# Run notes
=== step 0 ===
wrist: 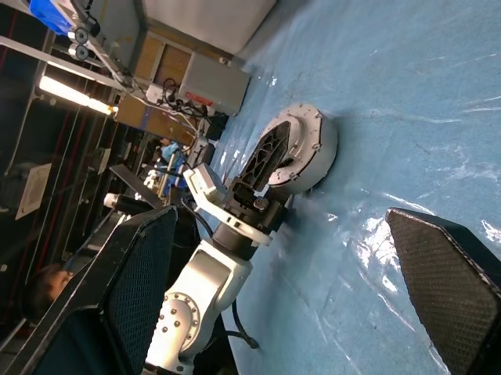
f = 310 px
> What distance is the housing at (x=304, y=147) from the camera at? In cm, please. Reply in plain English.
From the lens, the housing at (x=304, y=147) is about 30.0 centimetres away.
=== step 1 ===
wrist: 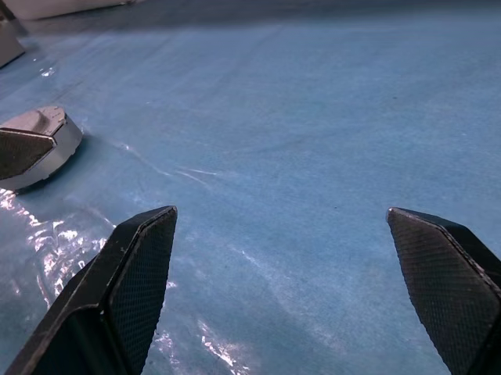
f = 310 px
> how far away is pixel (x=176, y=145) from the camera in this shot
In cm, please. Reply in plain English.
In camera coordinates, pixel (x=176, y=145) has a depth of 27.2 centimetres.
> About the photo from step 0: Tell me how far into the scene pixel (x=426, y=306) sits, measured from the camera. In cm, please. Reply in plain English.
Pixel (x=426, y=306) lies at roughly 7.9 centimetres from the camera.
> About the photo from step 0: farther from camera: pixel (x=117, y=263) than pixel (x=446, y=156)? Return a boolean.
False
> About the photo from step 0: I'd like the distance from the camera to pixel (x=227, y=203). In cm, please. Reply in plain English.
The distance between the camera and pixel (x=227, y=203) comes out to 30.4 centimetres.
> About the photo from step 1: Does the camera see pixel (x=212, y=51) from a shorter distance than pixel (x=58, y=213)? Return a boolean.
False
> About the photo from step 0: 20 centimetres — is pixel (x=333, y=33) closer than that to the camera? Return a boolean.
False
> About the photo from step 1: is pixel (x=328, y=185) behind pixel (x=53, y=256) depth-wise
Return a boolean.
False
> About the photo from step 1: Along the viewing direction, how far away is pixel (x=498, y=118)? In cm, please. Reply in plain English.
The distance between the camera and pixel (x=498, y=118) comes out to 18.4 centimetres.
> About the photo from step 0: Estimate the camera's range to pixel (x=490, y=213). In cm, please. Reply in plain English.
The distance between the lens and pixel (x=490, y=213) is 14.6 centimetres.
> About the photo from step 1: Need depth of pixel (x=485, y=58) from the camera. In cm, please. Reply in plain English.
The camera sees pixel (x=485, y=58) at a depth of 22.6 centimetres.
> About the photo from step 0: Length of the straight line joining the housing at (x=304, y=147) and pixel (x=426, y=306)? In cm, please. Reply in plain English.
A straight line from the housing at (x=304, y=147) to pixel (x=426, y=306) would be 23.2 centimetres long.
